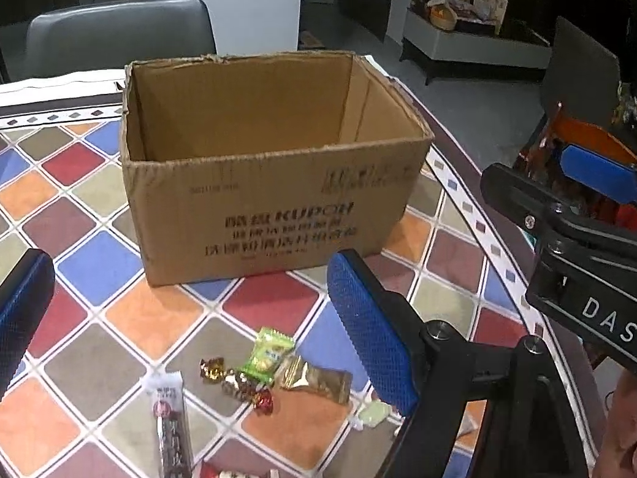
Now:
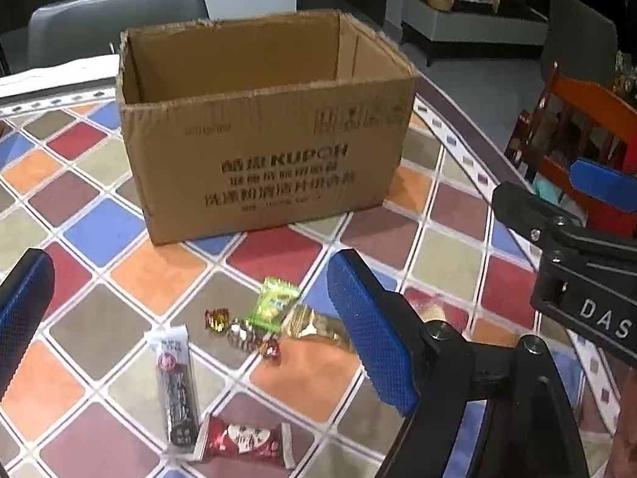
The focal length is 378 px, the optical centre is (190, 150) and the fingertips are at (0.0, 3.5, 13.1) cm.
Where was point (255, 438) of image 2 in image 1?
out of view
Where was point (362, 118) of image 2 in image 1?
[370, 178]
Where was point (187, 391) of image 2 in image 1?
[181, 437]
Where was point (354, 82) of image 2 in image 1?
[368, 145]
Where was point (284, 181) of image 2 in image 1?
[286, 235]
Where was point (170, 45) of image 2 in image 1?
[175, 78]
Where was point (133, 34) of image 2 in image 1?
[137, 67]
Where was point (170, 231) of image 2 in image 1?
[168, 275]
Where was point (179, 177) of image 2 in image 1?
[182, 230]
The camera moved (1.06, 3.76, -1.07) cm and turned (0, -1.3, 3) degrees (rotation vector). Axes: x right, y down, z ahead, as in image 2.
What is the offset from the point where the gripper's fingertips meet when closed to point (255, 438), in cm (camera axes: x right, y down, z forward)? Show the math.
Match in image 1: out of view, so can't triangulate
Depth ≈ 18.2 cm
Right of the camera ≈ 4.1 cm
Down from the camera ≈ 17.9 cm
Offset = (right, down, depth) − fingertips = (4.1, 17.9, 18.2) − (0.0, 3.5, 13.1) = (4.1, 14.4, 5.1) cm
If I closed now, would that point be between the fingertips? no
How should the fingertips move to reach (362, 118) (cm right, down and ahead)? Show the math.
Match in image 1: (370, 178)
Lens distortion: too large to triangulate
Depth ≈ 26.1 cm
Right of the camera ≈ 12.8 cm
Down from the camera ≈ -2.4 cm
Offset = (right, down, depth) − fingertips = (12.8, -2.4, 26.1) − (0.0, 3.5, 13.1) = (12.8, -5.9, 13.0) cm
If I closed now, would that point be between the fingertips? no
